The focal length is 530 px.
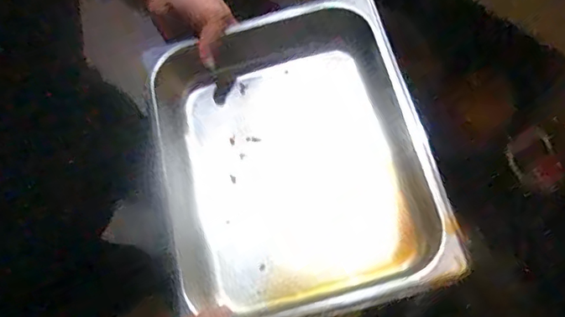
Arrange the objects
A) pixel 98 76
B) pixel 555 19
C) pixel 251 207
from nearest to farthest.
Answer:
pixel 98 76 < pixel 251 207 < pixel 555 19

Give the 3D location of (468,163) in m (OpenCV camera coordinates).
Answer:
(0.284, 0.007, 0.803)

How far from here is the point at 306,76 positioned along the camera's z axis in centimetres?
62.6

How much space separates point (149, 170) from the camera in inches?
21.37

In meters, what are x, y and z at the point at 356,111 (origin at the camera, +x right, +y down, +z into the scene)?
(0.084, -0.054, 0.604)

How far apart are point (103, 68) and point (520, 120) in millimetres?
564

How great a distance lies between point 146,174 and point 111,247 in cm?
8.5

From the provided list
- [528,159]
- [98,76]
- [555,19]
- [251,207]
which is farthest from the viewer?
[528,159]

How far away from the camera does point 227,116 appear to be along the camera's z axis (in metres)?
0.624

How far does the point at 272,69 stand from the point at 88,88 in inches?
8.32

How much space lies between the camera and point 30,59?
485 mm

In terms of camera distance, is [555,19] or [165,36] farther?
[555,19]

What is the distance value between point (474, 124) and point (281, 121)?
0.345 metres

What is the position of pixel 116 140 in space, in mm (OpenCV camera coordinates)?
(-163, -18, 531)

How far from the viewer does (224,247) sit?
56.4 centimetres

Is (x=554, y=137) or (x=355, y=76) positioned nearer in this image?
(x=355, y=76)

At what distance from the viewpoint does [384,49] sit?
1.804ft

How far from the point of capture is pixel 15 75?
1.556 feet

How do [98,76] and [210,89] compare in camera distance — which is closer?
[98,76]

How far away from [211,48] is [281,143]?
131mm

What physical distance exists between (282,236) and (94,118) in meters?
0.223

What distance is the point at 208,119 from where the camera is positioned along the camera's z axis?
2.043 ft

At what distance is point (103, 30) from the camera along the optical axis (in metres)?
0.540
